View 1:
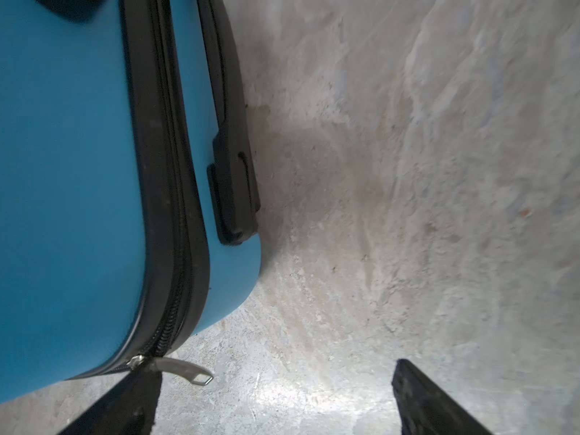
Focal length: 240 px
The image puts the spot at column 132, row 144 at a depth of 9.9 centimetres.
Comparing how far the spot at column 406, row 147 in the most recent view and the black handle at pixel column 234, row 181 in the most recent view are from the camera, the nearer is the black handle at pixel column 234, row 181 in the most recent view.
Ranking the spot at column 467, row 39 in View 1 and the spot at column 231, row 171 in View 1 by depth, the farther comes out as the spot at column 467, row 39 in View 1.
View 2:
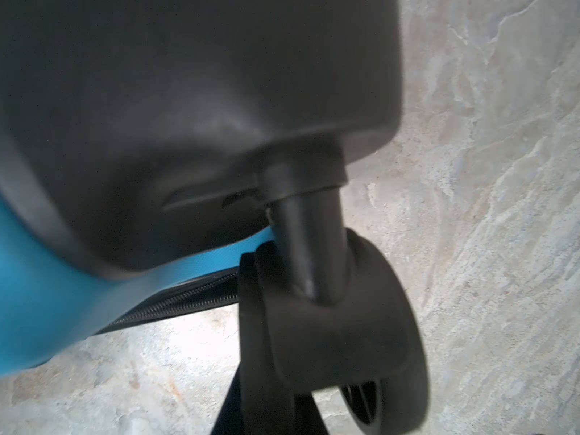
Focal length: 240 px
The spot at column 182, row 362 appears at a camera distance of 24.3 centimetres.
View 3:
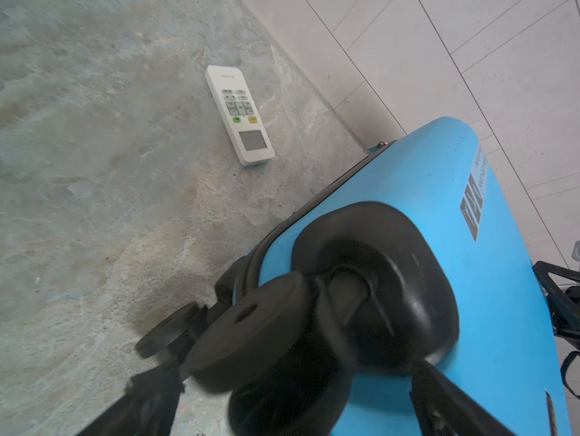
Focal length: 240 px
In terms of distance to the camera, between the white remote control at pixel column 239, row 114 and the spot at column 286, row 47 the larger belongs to the spot at column 286, row 47.
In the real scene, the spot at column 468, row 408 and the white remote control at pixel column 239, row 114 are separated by 35.2 centimetres, point to point.
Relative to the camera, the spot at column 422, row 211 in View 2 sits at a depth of 26.9 centimetres.
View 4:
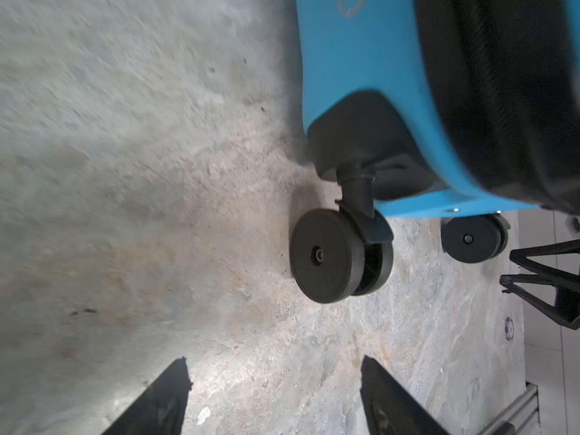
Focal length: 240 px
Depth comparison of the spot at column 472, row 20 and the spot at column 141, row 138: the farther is the spot at column 141, row 138.
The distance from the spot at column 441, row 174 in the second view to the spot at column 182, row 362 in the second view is 32.6 centimetres.
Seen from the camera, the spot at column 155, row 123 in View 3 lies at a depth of 28.9 centimetres.
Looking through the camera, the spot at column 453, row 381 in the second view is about 28.0 centimetres away.
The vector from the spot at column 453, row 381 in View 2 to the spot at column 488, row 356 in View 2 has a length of 4.6 centimetres.
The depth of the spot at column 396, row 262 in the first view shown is 16.5 centimetres.
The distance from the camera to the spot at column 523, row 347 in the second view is 28.8 centimetres.
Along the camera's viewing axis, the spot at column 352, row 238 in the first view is 17.7 centimetres out.
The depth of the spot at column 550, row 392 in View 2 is 29.3 centimetres.
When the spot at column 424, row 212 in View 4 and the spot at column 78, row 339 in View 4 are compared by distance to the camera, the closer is the spot at column 78, row 339 in View 4.
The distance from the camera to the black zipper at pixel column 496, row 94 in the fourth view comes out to 9.3 centimetres.
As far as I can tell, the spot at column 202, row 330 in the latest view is 13.6 centimetres from the camera.
